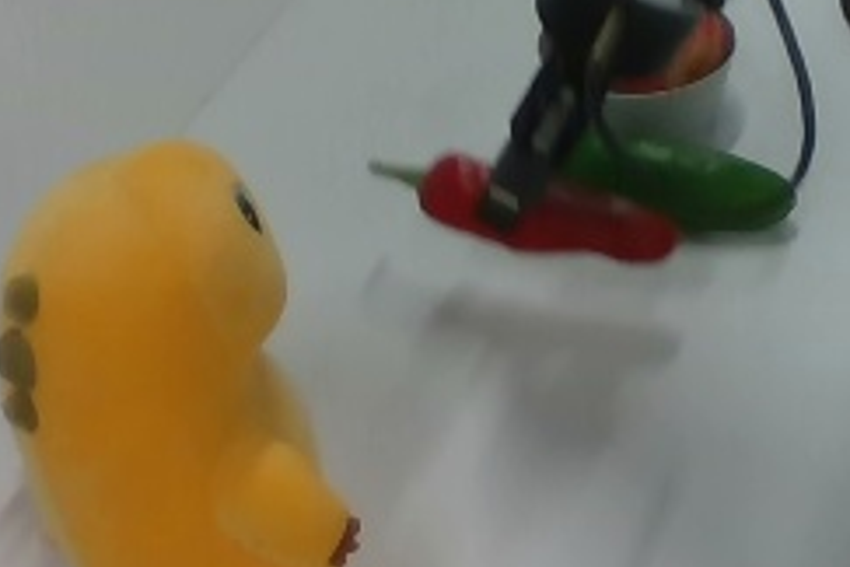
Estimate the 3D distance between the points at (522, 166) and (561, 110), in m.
0.032
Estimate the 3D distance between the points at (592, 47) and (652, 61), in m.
0.029
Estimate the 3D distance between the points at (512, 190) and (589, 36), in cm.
9.6
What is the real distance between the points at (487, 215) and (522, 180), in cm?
6.1
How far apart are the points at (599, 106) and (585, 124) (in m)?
0.012
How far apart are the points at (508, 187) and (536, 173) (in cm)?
3.6
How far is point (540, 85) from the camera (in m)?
1.023
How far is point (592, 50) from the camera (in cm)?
98.0
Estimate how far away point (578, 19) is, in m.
0.976
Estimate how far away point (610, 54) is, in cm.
98.0
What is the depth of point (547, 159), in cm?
99.1
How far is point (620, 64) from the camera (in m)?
0.983
